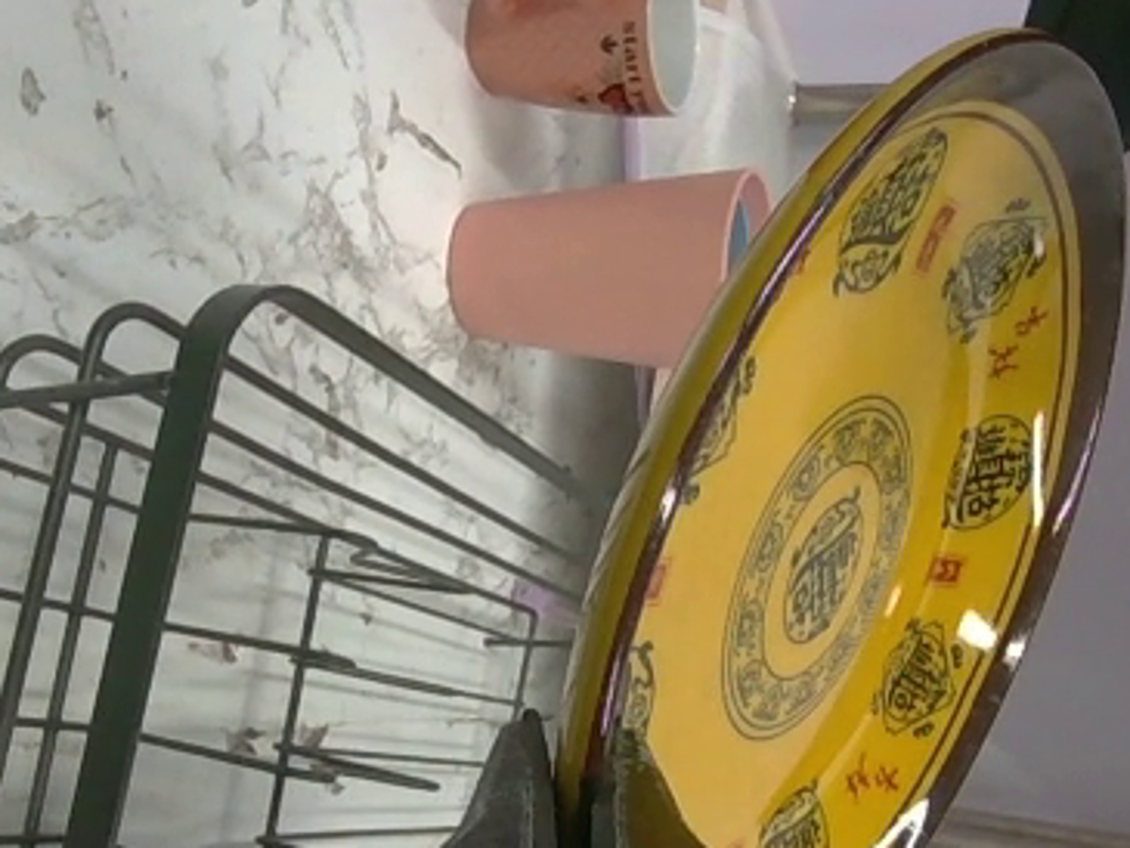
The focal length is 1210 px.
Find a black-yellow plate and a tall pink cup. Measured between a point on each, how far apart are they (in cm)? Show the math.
Black-yellow plate: pixel (837, 524), depth ≈ 19.5 cm
Tall pink cup: pixel (595, 270), depth ≈ 49.5 cm
Offset across the image ≈ 12.4 cm
Depth offset = 49.5 − 19.5 = 30.0 cm
Total distance = √(offset across the image² + depth offset²) = √(12.4² + 30.0²) = 32.5 cm
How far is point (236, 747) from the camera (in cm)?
42.1
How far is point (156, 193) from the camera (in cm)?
35.6
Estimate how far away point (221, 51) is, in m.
0.38
